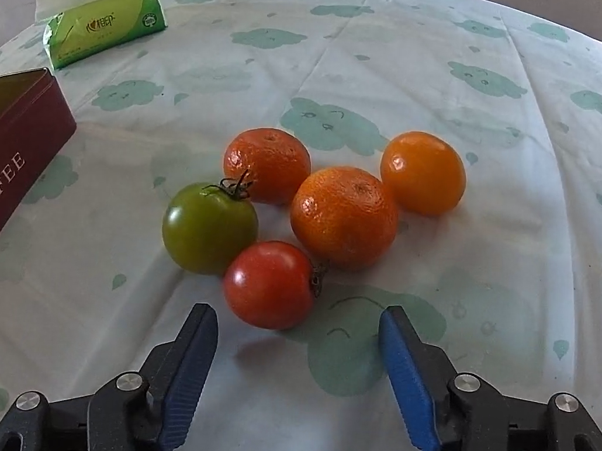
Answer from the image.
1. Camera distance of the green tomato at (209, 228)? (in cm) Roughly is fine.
12 cm
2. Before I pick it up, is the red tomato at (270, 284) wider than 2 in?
no
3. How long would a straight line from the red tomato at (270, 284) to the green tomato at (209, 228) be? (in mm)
31 mm
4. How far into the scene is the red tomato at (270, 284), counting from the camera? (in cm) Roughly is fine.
11 cm
